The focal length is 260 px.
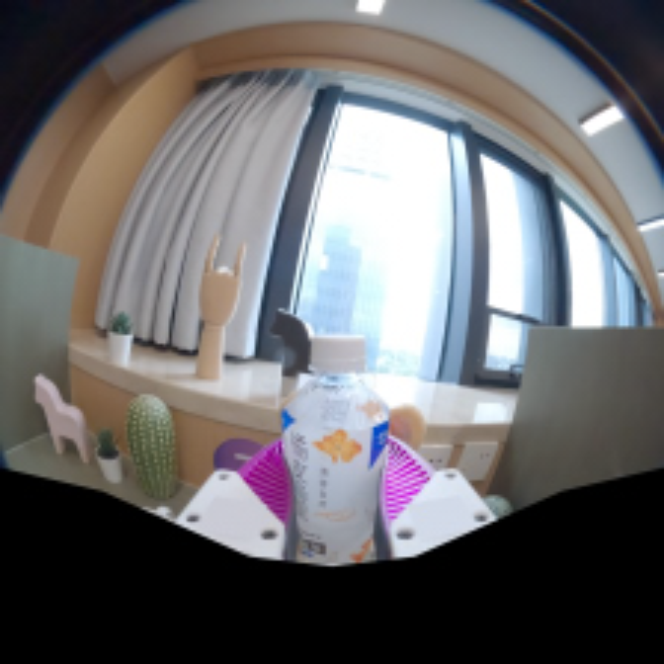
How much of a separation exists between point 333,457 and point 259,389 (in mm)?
400

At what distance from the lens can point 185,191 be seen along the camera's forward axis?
64.0 cm

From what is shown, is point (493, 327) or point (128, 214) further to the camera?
point (493, 327)

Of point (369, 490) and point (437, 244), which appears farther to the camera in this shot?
point (437, 244)

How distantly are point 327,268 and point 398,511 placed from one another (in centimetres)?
99.1

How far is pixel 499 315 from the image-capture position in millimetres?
1017

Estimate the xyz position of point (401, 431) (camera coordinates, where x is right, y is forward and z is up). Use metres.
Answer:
(0.090, 0.314, -0.131)

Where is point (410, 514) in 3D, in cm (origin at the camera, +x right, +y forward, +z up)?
(2.7, 7.1, -6.4)

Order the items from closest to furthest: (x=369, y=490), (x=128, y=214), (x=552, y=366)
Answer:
(x=369, y=490) → (x=552, y=366) → (x=128, y=214)

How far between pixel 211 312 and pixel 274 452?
1.356 feet

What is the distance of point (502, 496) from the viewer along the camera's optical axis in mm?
349

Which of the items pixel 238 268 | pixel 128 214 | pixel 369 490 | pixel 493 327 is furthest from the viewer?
pixel 493 327

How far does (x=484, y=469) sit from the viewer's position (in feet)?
1.311

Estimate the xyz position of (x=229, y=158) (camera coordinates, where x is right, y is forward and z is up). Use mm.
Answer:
(-345, 671, 576)

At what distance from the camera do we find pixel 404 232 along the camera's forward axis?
106.0 cm

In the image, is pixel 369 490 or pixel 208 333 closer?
pixel 369 490

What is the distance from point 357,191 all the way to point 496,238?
2.406 ft

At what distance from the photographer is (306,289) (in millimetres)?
1003

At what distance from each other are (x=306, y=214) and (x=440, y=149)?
93.7cm

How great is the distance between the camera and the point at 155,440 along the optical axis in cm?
28.9

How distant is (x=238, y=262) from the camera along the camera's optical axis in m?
0.483

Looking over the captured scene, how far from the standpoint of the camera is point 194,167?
2.112ft

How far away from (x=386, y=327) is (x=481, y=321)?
16.11 inches
